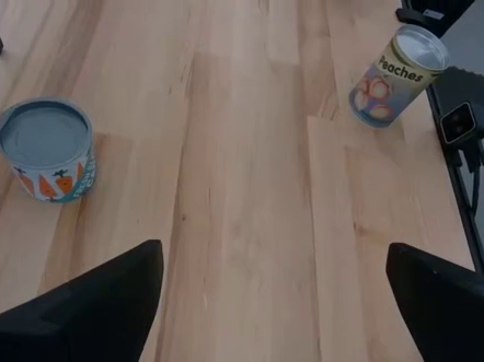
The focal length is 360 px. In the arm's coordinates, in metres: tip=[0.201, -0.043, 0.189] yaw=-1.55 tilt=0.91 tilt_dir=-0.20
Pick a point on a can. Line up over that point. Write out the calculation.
Can: pixel (43, 131)
Going straight down, the gripper lands at: (195, 349)
Gap right in the image ≈ -0.134 m
Gap up in the image ≈ 0.139 m
Image right, in the arm's axes = (cos(yaw), sin(yaw)) = (cos(-1.55), sin(-1.55)) = (0.021, -1.000)
Image up, in the arm's axes = (-sin(yaw), cos(yaw)) = (1.000, 0.021)
Move = gap right · image right + gap up · image up = -0.134 · (0.021, -1.000) + 0.139 · (1.000, 0.021) = (0.136, 0.137) m
New position = tip + move = (0.201, -0.043) + (0.136, 0.137) = (0.337, 0.094) m
Length of the move = √(0.136² + 0.137²) = 0.193 m
Lined up before the move (within 0.02 m)? 0.193 ≥ 0.02, so no
